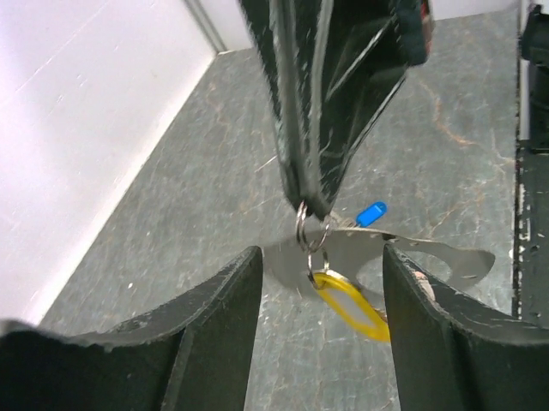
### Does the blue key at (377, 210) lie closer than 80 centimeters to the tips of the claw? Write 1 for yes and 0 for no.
1

